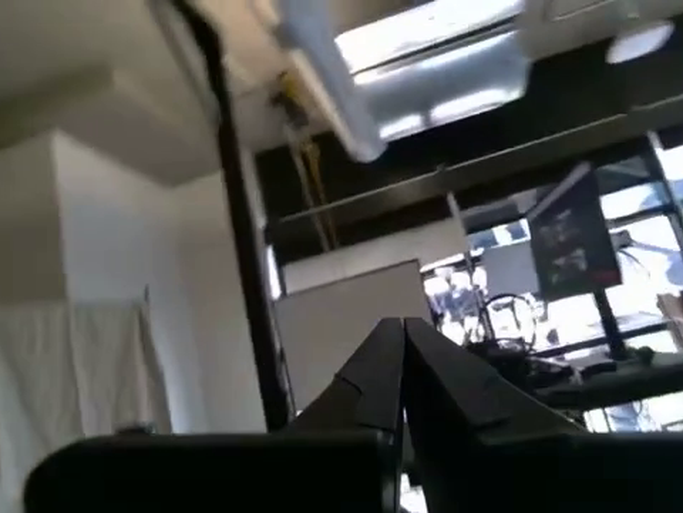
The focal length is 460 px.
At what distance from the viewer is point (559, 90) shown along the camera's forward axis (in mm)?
2867

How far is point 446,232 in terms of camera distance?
3020 mm

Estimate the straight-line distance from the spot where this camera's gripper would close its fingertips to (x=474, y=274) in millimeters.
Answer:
2861

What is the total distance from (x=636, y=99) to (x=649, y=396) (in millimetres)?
2590

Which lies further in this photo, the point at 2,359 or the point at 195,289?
the point at 195,289

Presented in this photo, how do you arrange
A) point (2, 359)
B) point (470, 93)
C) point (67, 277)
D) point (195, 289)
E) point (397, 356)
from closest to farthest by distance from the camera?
point (397, 356) < point (2, 359) < point (67, 277) < point (470, 93) < point (195, 289)

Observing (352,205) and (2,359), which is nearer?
(2,359)

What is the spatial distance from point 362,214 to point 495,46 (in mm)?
1288

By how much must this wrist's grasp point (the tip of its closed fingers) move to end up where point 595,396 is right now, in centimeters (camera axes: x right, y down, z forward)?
(49.4, 26.3, 78.9)

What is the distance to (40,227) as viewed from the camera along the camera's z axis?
2051 millimetres

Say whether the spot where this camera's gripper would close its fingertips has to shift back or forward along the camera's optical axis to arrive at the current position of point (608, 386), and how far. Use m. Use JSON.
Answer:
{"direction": "forward", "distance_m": 0.789}

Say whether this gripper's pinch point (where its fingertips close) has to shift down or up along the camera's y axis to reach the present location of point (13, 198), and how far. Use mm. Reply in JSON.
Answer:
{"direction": "up", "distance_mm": 274}

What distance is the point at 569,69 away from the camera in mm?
2856

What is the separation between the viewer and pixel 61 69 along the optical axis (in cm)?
197.1

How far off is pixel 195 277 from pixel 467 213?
175.1 cm

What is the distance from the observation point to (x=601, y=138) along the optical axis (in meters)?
2.834

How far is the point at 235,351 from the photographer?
8.711 ft

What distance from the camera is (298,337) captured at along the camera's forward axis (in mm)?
2595

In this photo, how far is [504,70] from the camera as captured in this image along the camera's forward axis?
7.791 feet

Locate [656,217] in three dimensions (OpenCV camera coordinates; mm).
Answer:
(2033, -252, 2862)

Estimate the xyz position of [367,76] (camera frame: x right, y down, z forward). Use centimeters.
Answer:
(13.2, -88.5, 226.3)

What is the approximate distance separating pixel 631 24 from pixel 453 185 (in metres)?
1.423

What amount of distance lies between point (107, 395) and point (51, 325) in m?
0.375

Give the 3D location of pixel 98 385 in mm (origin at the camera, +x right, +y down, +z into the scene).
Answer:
(-1033, 550, 2005)

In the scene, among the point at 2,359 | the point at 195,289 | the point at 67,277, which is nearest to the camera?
the point at 2,359

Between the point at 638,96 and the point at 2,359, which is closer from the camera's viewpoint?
the point at 2,359

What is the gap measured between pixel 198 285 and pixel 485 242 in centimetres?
179.6
